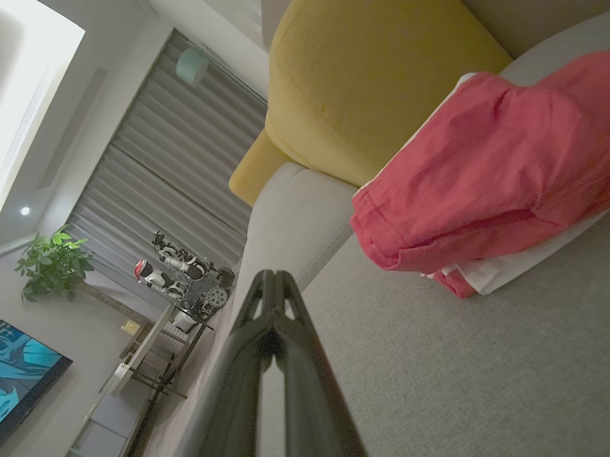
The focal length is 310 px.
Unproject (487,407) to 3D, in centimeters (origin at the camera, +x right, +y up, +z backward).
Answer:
(10.5, -10.3, -18.1)

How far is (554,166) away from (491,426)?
0.148 meters

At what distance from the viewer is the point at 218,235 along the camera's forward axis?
12.649ft

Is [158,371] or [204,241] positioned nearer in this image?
[158,371]

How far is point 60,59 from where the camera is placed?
2411 millimetres

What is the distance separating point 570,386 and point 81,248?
3.933 m

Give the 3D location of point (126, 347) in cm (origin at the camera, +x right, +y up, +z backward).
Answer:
(-173.0, -115.3, -279.5)

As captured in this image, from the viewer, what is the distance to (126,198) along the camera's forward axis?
3.636 meters

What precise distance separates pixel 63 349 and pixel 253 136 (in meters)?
2.913

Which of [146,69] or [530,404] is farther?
[146,69]

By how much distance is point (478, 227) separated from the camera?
20.6 cm

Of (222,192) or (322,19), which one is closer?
(322,19)

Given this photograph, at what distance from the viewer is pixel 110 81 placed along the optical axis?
3.283 m

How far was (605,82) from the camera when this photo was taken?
228 mm

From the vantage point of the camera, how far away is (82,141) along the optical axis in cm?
339.3

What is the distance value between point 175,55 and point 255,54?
6.594 ft

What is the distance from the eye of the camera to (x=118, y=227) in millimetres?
3699
